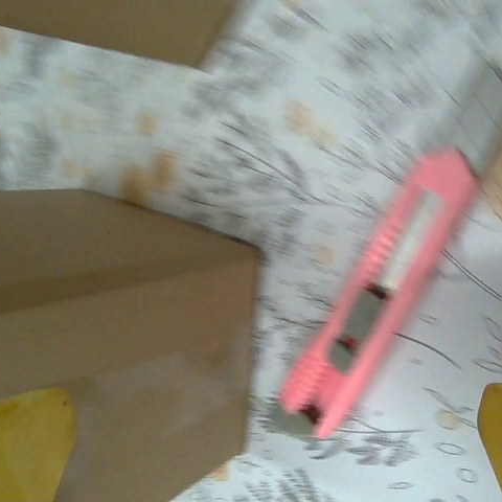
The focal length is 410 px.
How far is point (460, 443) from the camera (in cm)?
16.3
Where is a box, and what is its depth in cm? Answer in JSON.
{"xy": [103, 298], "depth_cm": 15.1}
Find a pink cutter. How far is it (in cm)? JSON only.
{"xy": [327, 379], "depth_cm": 19.7}
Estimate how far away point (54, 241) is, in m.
0.195
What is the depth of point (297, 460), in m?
0.225
